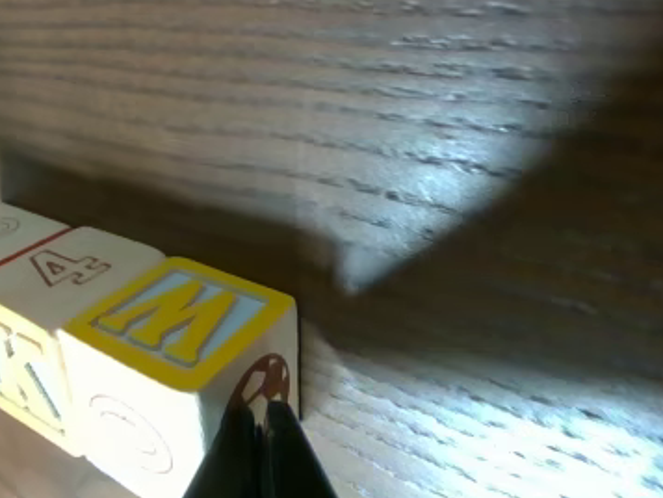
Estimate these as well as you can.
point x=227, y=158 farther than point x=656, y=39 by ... 0.036 m
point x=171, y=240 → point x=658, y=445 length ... 0.085 m
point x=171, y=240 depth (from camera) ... 0.117 m
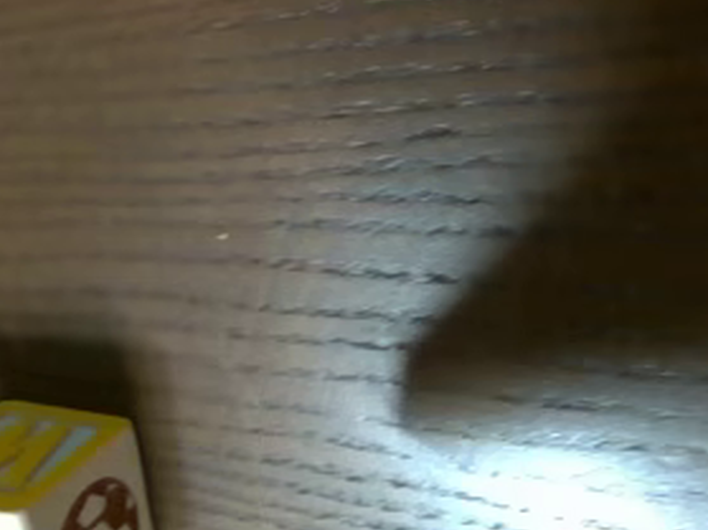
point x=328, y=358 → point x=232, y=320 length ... 0.016 m
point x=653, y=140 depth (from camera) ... 0.090 m
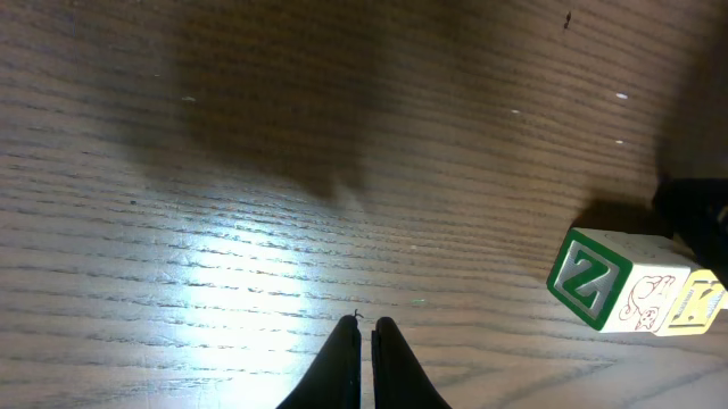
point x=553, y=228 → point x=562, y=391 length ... 0.105 m
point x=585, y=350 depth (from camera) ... 0.187 m
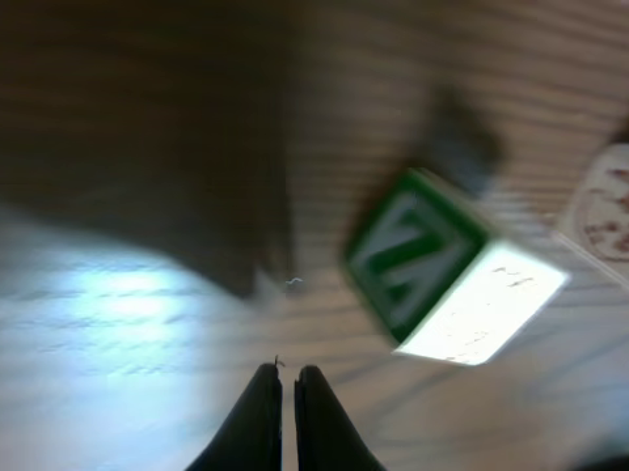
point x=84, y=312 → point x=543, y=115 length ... 0.117 m
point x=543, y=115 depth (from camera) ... 0.108 m
